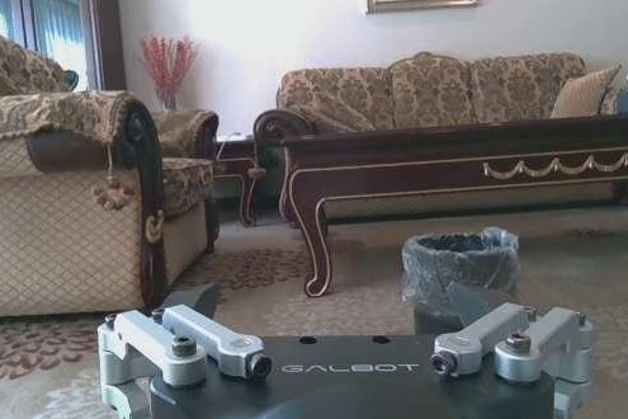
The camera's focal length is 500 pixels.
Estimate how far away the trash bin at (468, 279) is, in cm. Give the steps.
True size ≈ 22.5 cm
Edge pixels: (403, 287), (517, 274)
Apparent size = √((517 - 403)² + (287 - 274)²) = 115 px
Depth = focal length × true size / apparent size = 500 × 22.5 / 115 = 97.8 cm
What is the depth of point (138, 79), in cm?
356.2
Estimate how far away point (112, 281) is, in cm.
137.3
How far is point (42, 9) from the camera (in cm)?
317.4
